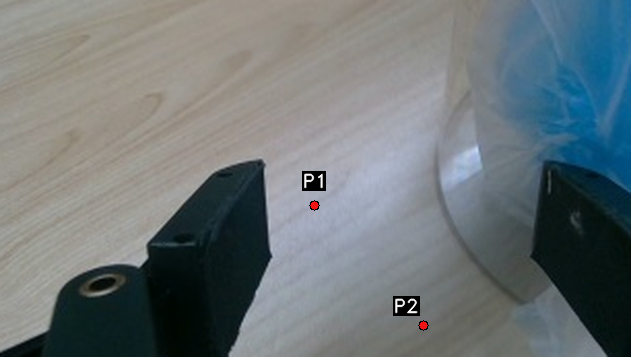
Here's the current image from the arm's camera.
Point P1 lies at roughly 189 millimeters from the camera.
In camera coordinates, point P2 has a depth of 163 millimeters.
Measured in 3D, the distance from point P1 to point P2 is 64 millimeters.
